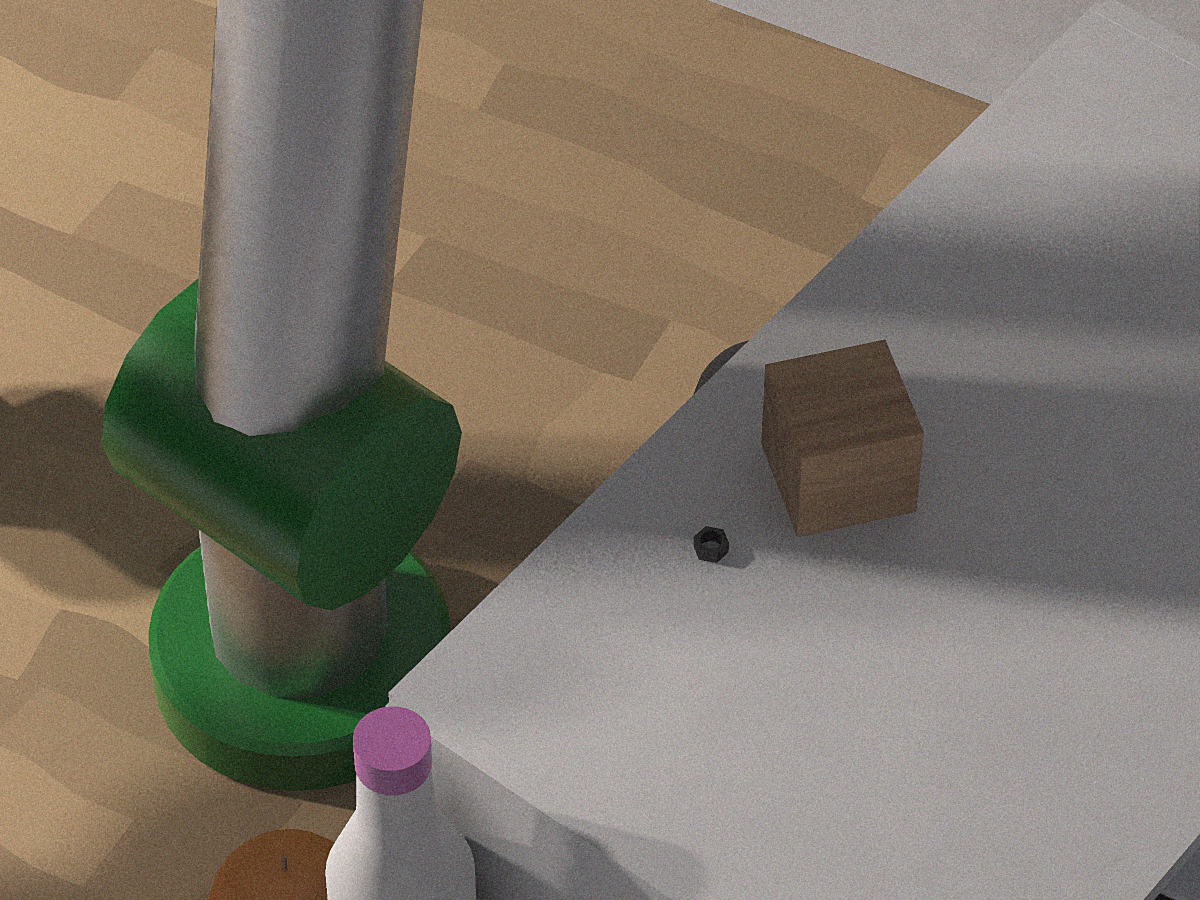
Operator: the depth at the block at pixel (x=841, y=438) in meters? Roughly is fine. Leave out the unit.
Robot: 1.7
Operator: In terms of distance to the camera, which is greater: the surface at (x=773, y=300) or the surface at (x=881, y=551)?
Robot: surface at (x=773, y=300)
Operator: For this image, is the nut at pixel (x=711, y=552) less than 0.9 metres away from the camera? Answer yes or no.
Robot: no
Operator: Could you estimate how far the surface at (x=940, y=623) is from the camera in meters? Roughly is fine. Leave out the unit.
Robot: 1.7
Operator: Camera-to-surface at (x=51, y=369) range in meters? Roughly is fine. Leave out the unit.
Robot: 2.0
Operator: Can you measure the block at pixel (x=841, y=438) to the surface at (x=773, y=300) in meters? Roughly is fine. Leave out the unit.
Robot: 0.4
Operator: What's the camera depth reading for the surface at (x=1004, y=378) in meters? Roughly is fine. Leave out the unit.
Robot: 1.8
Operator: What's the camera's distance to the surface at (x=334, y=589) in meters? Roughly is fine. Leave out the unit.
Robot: 1.8
